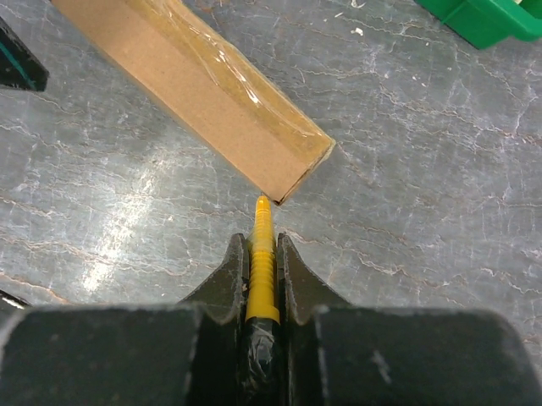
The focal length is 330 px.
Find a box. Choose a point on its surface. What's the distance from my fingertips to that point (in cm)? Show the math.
Where the fingertips would meet: pixel (264, 244), depth ≈ 14.9 cm
Box: pixel (196, 85), depth ≈ 19.1 cm
Ahead = object depth - fingertip depth = 19.1 - 14.9 = 4.2 cm
Right of the fingertips ≈ -4.0 cm
Down from the fingertips ≈ -8.6 cm
Distance = √(ahead² + right² + down²) = √(4.2² + (-4.0)² + (-8.6)²) = 10.4 cm
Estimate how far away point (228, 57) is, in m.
0.191
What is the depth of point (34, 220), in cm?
27.8
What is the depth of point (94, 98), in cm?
27.9
